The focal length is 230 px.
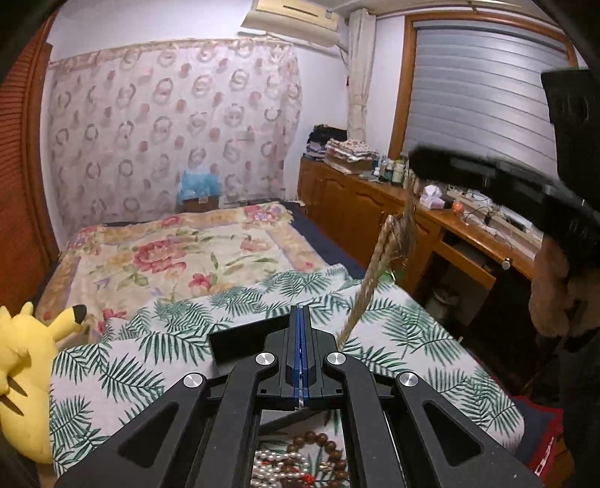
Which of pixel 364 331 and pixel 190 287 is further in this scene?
pixel 190 287

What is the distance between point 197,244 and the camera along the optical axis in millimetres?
1037

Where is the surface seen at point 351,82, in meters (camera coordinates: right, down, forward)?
(0.479, -1.602, 1.663)

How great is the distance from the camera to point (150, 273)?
806 millimetres

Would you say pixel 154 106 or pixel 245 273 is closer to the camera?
pixel 245 273

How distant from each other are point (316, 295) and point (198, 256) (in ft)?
2.028

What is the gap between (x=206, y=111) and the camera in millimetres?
1507

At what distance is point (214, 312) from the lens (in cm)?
67.7

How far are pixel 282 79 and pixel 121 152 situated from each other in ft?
4.910

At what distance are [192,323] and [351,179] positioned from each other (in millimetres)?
1456

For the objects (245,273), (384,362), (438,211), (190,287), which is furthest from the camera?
(438,211)

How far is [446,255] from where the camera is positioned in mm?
1081

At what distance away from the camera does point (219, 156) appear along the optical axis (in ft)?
5.815

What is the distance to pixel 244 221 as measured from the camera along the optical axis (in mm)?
1286

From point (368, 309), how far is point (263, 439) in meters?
0.289

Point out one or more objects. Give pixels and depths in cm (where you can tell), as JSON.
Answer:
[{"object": "floral bedspread", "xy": [169, 255], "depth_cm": 92.7}, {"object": "yellow Pikachu plush", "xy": [26, 375]}, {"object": "wooden dresser", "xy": [356, 203], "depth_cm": 163.3}, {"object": "palm-leaf cloth", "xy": [405, 338], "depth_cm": 35.3}, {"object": "black jewelry box", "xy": [240, 340], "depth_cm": 27.7}]

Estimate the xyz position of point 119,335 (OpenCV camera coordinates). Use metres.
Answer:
(-0.531, 0.233, 0.496)

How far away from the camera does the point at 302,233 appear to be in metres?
1.261
